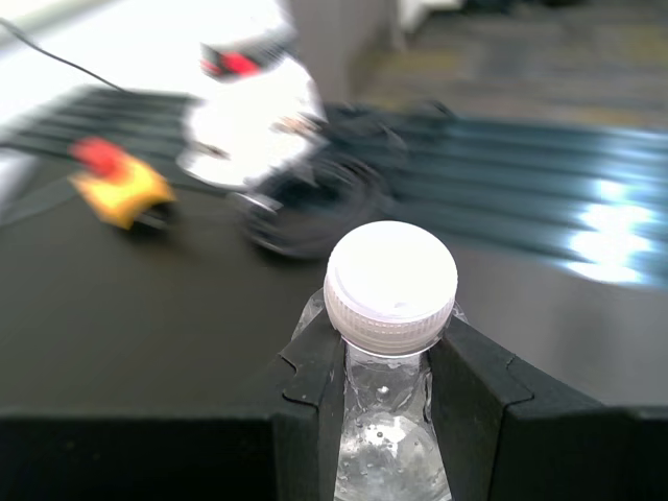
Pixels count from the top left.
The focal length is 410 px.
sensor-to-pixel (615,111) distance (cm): 203.0
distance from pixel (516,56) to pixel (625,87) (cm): 73.3
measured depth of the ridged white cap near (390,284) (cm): 8.3
